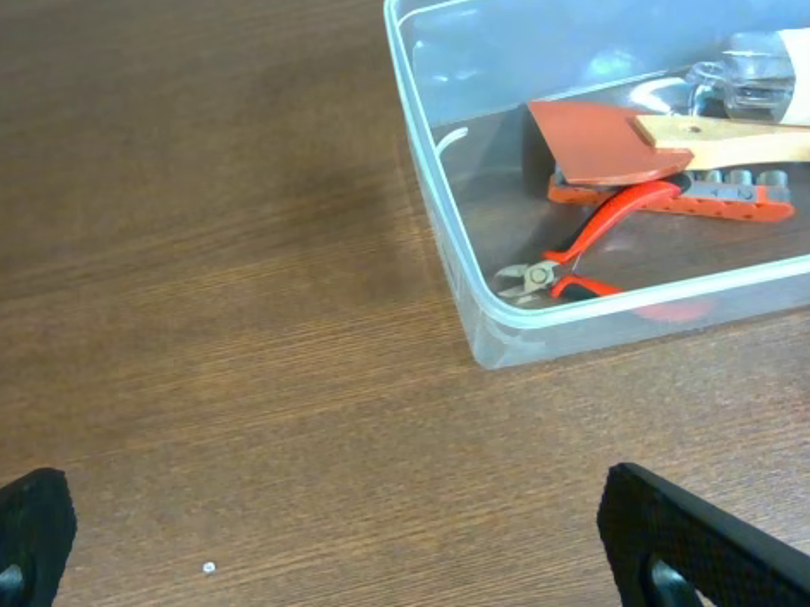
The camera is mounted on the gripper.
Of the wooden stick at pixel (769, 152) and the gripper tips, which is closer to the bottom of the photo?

The gripper tips

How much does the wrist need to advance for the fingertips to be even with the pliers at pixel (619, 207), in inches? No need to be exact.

~8 in

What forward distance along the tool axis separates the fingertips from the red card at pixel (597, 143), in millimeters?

~241 mm

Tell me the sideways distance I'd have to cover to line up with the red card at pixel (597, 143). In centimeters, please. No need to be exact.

Right by 14 cm

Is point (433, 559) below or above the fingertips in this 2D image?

Below

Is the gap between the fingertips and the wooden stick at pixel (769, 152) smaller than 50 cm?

Yes

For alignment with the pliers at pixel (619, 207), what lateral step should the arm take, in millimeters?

Right by 146 mm

